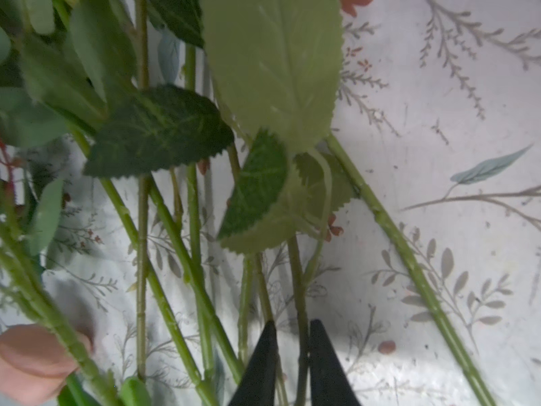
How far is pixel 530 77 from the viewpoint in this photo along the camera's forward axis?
7.6cm

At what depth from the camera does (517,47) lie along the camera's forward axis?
0.077 metres

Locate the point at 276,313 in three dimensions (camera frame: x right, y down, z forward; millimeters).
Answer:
(4, 51, 113)

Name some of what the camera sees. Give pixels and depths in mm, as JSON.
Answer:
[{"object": "pink bud", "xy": [26, 362], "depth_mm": 135}]

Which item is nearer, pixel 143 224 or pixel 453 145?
pixel 453 145

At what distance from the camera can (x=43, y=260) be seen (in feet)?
0.556

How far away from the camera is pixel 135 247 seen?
14.1 centimetres

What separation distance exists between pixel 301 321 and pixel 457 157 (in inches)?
3.72

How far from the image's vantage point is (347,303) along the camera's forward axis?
10.2 cm

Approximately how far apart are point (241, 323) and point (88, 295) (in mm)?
108

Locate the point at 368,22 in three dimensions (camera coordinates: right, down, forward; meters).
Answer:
(0.043, -0.073, 0.095)

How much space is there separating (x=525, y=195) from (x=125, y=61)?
18.1 cm

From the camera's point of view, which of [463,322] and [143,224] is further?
[143,224]

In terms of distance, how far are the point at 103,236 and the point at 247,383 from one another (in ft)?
0.433

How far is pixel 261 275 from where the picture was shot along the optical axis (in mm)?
115

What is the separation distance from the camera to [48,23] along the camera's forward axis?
13.1 centimetres

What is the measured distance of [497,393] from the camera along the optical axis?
0.272ft

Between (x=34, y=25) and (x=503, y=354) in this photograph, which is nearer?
(x=503, y=354)
